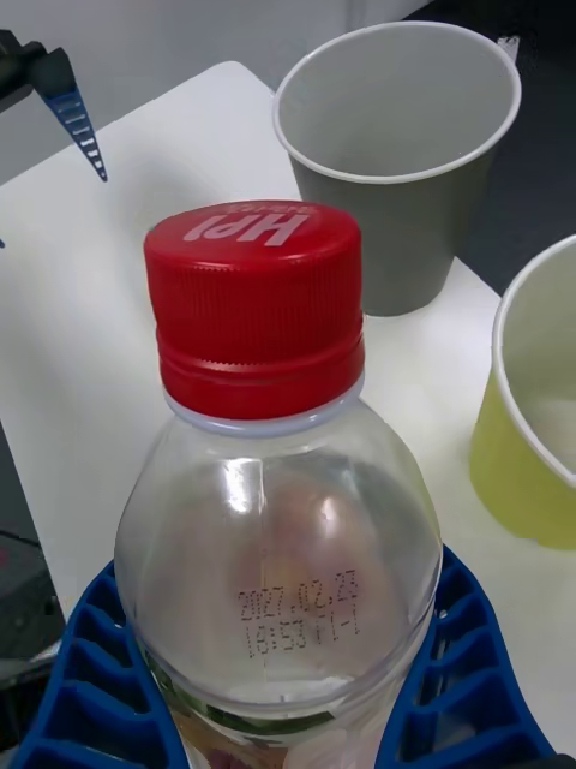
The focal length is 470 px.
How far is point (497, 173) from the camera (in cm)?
161.4
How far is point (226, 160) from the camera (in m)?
0.757
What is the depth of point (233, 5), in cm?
165.5
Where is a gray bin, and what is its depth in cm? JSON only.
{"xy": [395, 242], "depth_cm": 44.2}
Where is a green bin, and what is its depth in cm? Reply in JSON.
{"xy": [529, 457], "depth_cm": 28.0}
